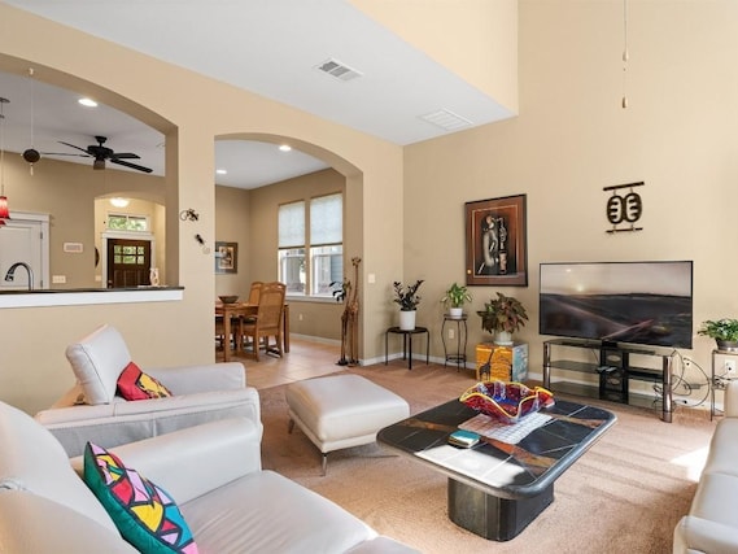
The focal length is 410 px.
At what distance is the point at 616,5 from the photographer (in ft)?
12.7

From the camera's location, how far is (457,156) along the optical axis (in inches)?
203

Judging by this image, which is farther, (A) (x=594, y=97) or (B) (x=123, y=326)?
(A) (x=594, y=97)

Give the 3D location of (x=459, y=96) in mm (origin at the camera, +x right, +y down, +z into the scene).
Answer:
(937, -1845, 4144)

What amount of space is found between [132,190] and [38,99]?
3.02m

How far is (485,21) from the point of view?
13.5ft

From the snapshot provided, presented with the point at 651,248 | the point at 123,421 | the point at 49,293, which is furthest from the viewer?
the point at 651,248

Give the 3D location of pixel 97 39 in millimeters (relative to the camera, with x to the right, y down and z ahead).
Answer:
(-2080, -1826, 3222)

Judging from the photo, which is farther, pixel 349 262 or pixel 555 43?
pixel 349 262

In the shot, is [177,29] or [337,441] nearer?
[337,441]

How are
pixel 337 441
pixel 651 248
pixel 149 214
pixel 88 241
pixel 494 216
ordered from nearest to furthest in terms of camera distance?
pixel 337 441
pixel 651 248
pixel 494 216
pixel 88 241
pixel 149 214

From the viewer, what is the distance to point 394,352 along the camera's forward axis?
5.73m

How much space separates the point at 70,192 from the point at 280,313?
411cm

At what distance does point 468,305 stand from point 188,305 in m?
3.21

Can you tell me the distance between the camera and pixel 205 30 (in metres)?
3.11

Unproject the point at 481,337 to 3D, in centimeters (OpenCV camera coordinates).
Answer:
(140, 75, 498)

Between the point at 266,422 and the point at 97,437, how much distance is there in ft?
5.66

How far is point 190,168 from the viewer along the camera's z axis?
12.3ft

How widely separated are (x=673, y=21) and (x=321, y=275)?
231 inches

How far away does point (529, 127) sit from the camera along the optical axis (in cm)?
451

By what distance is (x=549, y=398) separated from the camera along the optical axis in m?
2.22

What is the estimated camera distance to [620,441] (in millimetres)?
2818

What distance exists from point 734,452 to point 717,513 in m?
0.60
